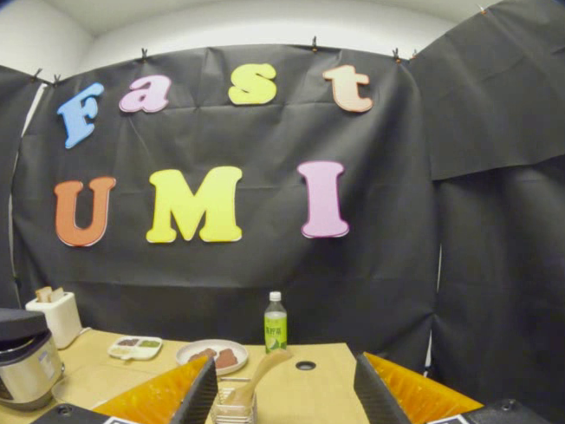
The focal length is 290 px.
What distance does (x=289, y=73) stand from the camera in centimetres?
109.5

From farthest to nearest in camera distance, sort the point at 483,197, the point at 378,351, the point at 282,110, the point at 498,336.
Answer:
the point at 282,110, the point at 378,351, the point at 483,197, the point at 498,336

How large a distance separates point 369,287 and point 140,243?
0.86 metres

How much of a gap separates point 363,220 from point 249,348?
2.082 ft

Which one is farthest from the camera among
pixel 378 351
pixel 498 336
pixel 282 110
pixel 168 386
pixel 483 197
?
pixel 282 110

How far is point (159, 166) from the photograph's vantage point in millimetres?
987

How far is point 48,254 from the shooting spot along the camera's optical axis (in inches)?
34.29

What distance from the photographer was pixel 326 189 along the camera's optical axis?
97.5 cm

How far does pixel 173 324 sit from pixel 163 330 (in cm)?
5.3

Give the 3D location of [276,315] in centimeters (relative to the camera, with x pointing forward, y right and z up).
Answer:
(70.5, -1.7, -31.6)

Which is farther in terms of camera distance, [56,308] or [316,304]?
[316,304]

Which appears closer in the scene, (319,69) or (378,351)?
(378,351)

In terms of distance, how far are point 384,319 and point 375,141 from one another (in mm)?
764

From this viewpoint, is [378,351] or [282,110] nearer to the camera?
[378,351]

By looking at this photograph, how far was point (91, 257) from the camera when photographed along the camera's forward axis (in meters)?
0.90

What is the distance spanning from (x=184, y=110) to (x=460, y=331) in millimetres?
1424

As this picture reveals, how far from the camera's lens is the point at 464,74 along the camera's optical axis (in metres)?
0.77

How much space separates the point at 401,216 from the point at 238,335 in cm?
77.2

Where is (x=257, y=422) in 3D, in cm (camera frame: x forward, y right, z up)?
(37.6, -4.5, -44.2)

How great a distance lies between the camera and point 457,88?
823mm

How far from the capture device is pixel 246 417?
1.083ft

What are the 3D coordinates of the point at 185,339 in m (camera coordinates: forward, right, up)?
(0.855, -0.351, -0.509)

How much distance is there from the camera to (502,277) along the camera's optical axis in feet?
2.06
